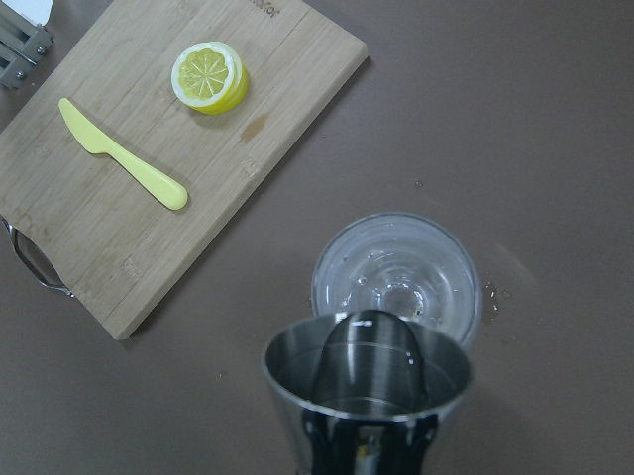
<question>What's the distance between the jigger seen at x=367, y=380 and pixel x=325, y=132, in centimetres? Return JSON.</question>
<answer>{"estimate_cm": 26.8}</answer>
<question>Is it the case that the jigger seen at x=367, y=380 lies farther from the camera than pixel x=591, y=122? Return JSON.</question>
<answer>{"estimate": false}</answer>
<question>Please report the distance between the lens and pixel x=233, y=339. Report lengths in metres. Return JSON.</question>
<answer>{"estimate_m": 0.386}</answer>
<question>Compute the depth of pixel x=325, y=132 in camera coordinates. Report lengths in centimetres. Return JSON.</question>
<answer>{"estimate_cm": 39.9}</answer>
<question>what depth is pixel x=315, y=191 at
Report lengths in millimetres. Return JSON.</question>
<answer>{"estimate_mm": 392}</answer>
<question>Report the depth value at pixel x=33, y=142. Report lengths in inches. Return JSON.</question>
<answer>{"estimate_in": 17.3}</answer>
